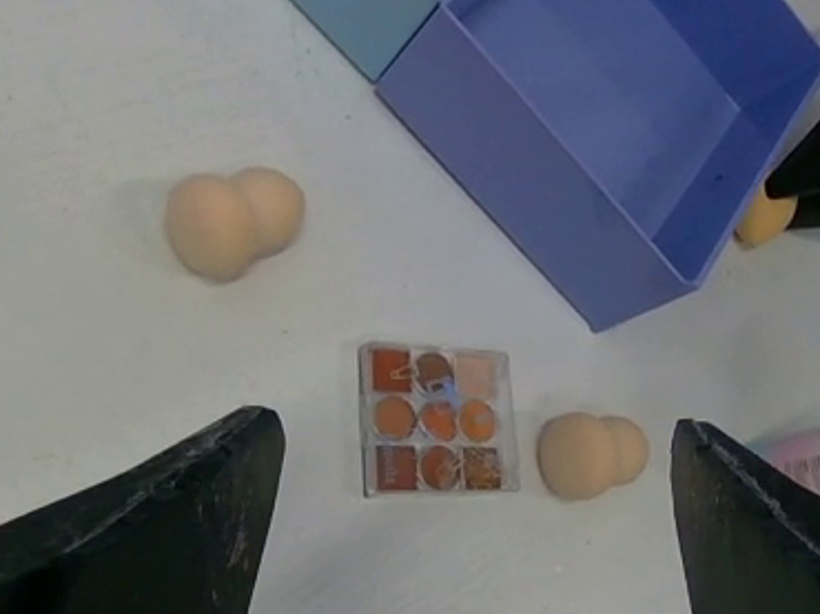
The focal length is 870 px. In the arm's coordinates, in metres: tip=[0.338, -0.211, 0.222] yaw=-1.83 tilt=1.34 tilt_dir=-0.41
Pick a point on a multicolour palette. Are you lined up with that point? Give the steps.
Multicolour palette: at (439, 417)
Spot straight below the gripper: (182, 579)
Offset right in the picture ≈ 0.096 m
Offset up in the picture ≈ 0.076 m
Picture right, in the arm's axes = (cos(yaw), sin(yaw)) = (cos(-1.83), sin(-1.83)) = (-0.256, -0.967)
Picture up, in the arm's axes = (-sin(yaw), cos(yaw)) = (0.967, -0.256)
Move = offset right * picture right + offset up * picture up = 0.096 * (-0.256, -0.967) + 0.076 * (0.967, -0.256) = (0.049, -0.112) m
Target = tip + move = (0.338, -0.211) + (0.049, -0.112) = (0.387, -0.323) m
Distance to move = sqrt(0.049^2 + (-0.112)^2) = 0.122 m
Lined up (within 0.02 m)? 0.122 >= 0.02, so no
